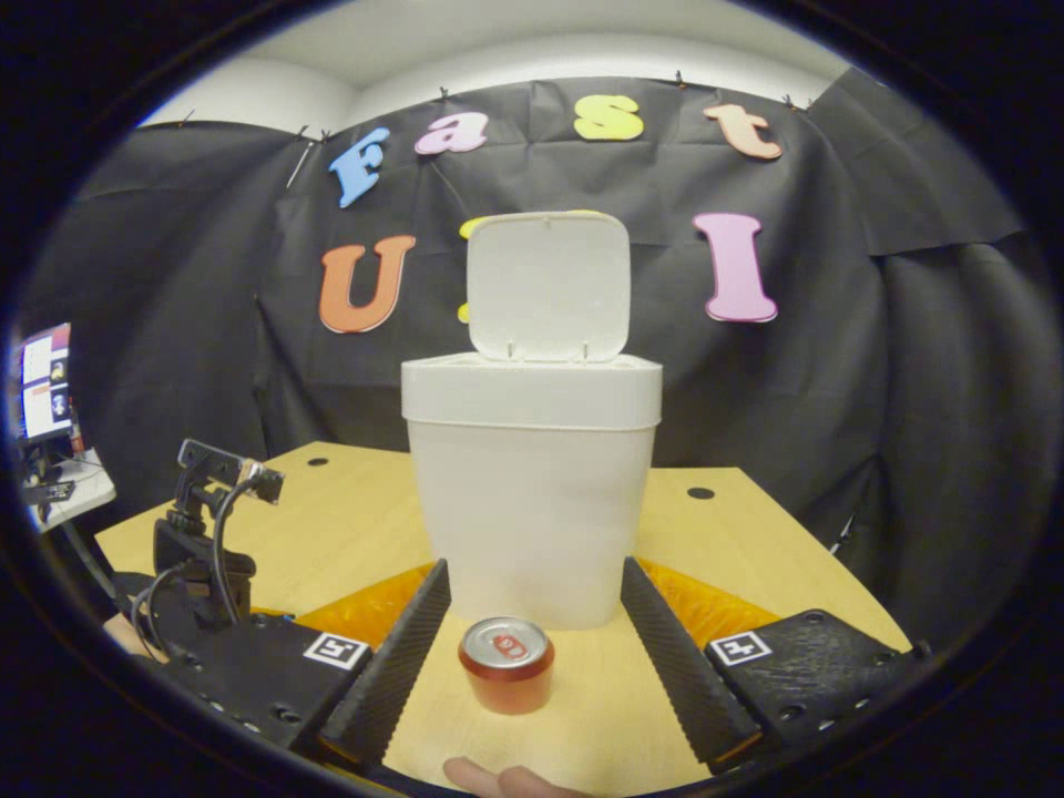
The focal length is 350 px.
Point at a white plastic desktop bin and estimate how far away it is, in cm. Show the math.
Location: (530, 411)
Edges: (407, 420), (658, 420)
Size in pixels = 658 - 407 = 251 px
True size ~ 17.6 cm
Depth = focal length * true size / size in pixels = 350 * 17.6 / 251 = 24.5 cm
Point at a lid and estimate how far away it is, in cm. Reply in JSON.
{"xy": [550, 258], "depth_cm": 37.3}
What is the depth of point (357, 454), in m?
0.787
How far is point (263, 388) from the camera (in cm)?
88.7
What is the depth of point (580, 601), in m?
0.269
